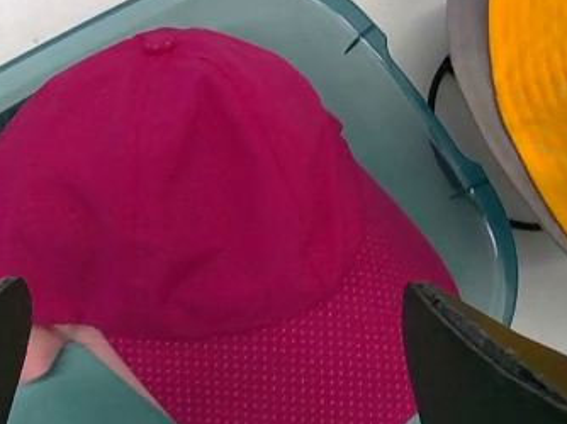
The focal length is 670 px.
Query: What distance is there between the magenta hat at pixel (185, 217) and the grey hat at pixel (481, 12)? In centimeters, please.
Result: approximately 18.0 centimeters
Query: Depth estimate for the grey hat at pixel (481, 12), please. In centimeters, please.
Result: approximately 33.5 centimeters
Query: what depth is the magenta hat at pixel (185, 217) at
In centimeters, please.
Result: approximately 27.6 centimeters
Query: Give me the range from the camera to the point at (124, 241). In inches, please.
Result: approximately 10.7 inches
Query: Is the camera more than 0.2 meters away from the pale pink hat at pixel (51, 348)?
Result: yes
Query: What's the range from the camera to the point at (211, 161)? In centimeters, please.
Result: approximately 27.8 centimeters
